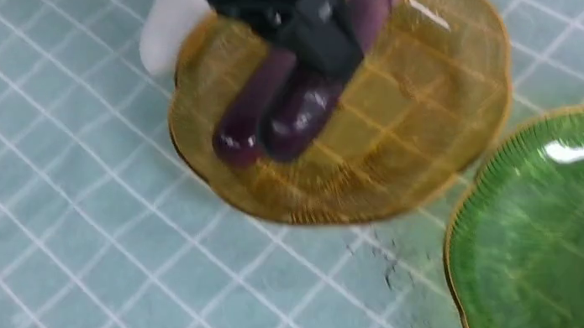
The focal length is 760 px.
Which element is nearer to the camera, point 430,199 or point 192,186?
point 430,199

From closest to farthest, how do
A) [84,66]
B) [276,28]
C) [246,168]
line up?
[276,28], [246,168], [84,66]

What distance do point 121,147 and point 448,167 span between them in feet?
0.841

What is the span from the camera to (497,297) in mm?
490

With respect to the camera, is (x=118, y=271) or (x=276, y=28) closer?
(x=276, y=28)

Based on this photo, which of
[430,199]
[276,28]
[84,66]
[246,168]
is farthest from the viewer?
[84,66]

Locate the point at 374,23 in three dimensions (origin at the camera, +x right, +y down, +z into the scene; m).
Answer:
(0.055, -0.094, 0.522)

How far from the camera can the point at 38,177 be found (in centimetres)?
60.4

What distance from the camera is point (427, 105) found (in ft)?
1.889

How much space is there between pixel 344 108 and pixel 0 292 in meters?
0.294

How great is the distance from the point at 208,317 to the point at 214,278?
0.029m

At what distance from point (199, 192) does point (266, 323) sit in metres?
0.118

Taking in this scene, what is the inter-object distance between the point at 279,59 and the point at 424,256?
182 mm

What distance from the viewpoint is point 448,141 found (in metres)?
0.544

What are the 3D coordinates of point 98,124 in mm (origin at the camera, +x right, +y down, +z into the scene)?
(-158, -32, 620)

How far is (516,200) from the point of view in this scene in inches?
20.06

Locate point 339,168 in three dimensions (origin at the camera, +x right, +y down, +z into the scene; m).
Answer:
(0.035, 0.003, 0.565)

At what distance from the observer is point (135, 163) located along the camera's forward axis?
1.955ft

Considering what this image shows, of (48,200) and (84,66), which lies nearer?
(48,200)

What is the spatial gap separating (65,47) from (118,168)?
14.2cm

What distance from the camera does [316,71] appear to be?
0.470 metres

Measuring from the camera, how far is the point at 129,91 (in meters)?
0.632

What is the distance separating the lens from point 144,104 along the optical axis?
2.046ft
